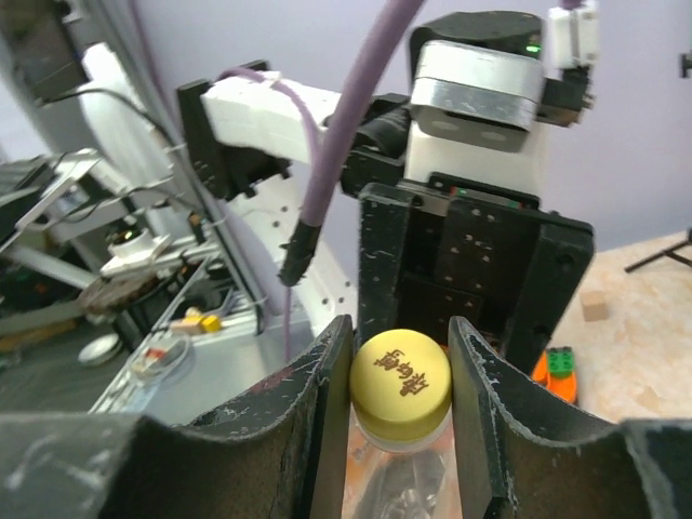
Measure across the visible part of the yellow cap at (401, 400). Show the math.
Real size ≈ 3.0 cm
Endpoints: (401, 330), (401, 441)
Size in pixels = 441 − 330 = 111 px
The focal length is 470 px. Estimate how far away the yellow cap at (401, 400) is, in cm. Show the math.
Distance = focal length × real size / size in pixels = 470 × 3.0 / 111 = 12.7 cm
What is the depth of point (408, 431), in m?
0.120
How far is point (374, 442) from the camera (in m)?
0.129
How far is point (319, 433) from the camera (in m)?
0.085
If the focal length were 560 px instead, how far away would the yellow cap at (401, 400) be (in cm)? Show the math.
Distance = focal length × real size / size in pixels = 560 × 3.0 / 111 = 15.1 cm
